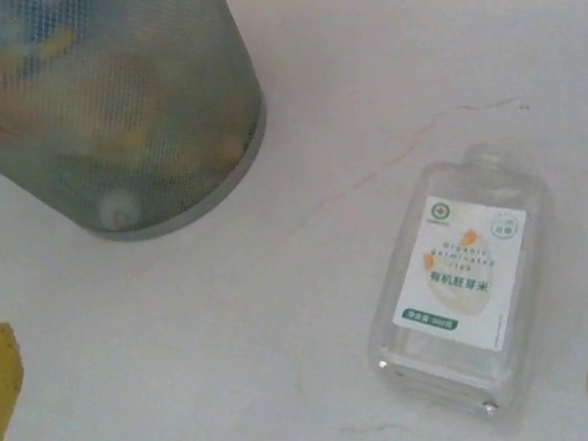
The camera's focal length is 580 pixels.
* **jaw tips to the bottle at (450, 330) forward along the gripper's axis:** 0.169 meters.
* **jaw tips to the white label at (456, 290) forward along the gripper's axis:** 0.188 meters.
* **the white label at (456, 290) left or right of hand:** Right.
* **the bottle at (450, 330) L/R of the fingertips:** Right.
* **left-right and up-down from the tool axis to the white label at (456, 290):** 0.088 meters to the right; 0.148 meters down.
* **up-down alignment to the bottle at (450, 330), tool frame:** 0.159 meters down.
